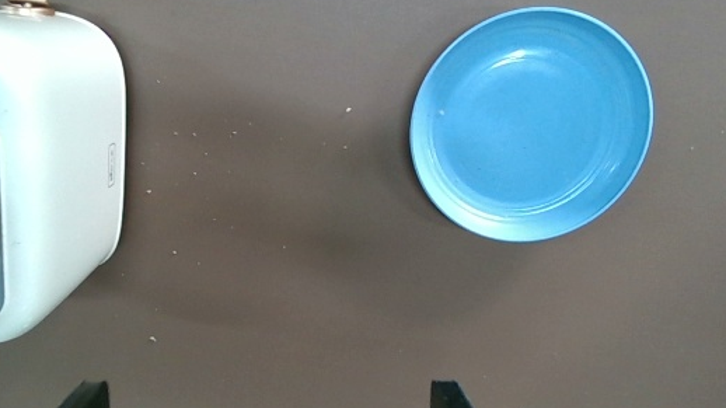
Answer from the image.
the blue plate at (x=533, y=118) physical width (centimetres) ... 19.7
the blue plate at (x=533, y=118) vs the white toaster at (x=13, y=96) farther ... blue plate
